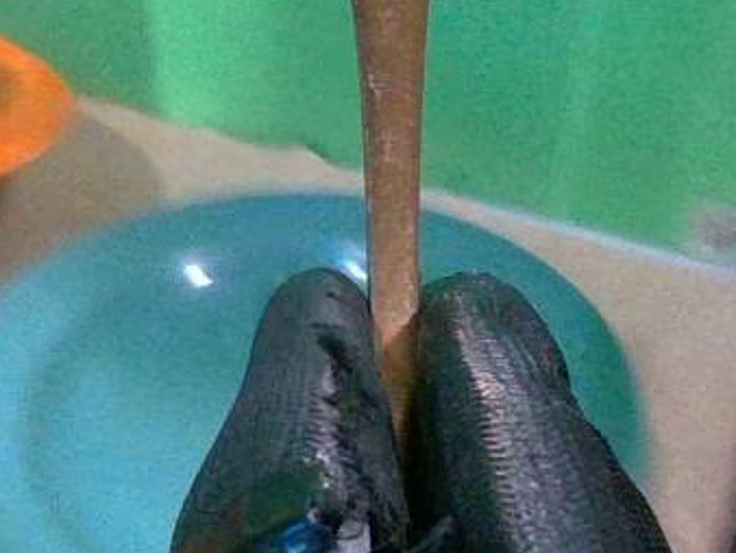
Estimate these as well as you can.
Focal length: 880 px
In this picture, how far from the camera is the point at x=3, y=366 in centimetres? Round it. Don't use digits. -> twenty-nine centimetres
From the camera's point of view, which is nearer: the point at x=31, y=70 or the point at x=680, y=384? -> the point at x=680, y=384
Report the depth value at the point at x=125, y=114. Give it in centimetres. Round it. Don't use digits. -> fifty centimetres
Depth-wise, the point at x=406, y=127 or the point at x=238, y=133: which comes first? -> the point at x=406, y=127
Would you say the point at x=477, y=488 sits under 3 centimetres away from the camera? Reply YES or NO. -> NO
How far are the point at x=238, y=133 and the point at x=31, y=70 from each other in centimetres? Round it. Don't use digits. -> eleven centimetres
